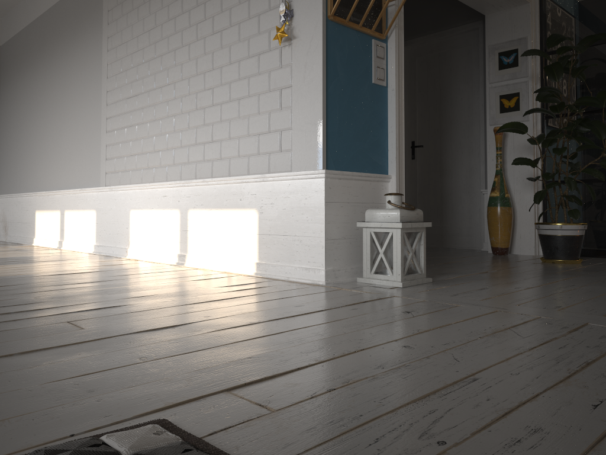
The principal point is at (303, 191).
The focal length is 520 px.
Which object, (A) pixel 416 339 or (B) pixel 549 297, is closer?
(A) pixel 416 339

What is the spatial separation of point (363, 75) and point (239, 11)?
3.00 feet

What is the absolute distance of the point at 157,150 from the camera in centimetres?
396

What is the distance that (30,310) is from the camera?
2011mm

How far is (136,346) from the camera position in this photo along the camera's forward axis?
148 cm

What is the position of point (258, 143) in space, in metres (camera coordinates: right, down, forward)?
(-0.26, -0.28, 3.10)

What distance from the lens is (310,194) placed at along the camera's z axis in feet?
9.24

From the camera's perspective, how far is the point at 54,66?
5631 millimetres

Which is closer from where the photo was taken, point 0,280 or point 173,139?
point 0,280

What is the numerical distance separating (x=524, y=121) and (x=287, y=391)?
4.18 m

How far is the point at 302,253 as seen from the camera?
2.85 m

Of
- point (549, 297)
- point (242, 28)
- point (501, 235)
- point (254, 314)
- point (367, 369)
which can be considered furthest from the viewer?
point (501, 235)

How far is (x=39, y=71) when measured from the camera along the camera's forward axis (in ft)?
19.6

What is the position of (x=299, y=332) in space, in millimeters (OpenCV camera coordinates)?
(-10, 443, 1655)

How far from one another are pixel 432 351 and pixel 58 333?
44.3 inches

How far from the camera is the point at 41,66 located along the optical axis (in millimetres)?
5941

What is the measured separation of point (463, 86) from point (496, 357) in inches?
179

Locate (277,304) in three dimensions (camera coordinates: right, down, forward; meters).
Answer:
(-0.11, 0.46, 2.15)

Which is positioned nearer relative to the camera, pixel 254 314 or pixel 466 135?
pixel 254 314

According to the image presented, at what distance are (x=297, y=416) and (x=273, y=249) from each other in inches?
81.1

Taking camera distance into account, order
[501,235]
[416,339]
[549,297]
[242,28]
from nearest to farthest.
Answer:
[416,339] < [549,297] < [242,28] < [501,235]

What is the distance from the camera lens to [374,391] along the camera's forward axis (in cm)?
110

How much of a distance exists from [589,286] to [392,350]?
5.70ft
